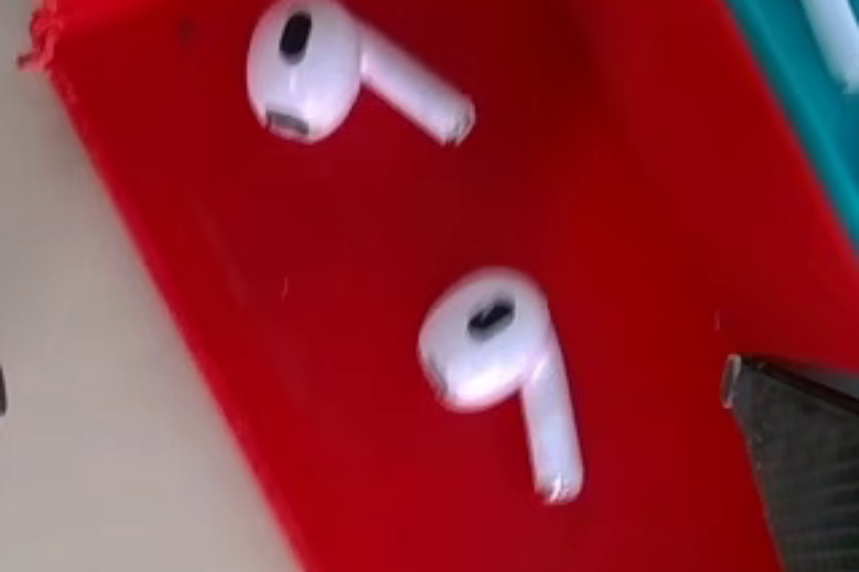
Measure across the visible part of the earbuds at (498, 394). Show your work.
True size ≈ 2.2 cm
Endpoints: (454, 409), (564, 372)
Apparent size = sqrt((564 - 454)^2 + (409 - 372)^2) = 116 px
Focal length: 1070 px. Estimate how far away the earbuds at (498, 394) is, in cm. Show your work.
Distance from the camera = focal length * true size / apparent size = 1070 * 2.2 / 116 = 20.3 cm
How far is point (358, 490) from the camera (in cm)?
19.3
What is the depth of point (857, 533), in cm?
8.0
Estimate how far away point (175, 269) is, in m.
0.19
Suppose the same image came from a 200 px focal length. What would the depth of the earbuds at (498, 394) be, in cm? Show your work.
Distance from the camera = focal length * true size / apparent size = 200 * 2.2 / 116 = 3.8 cm
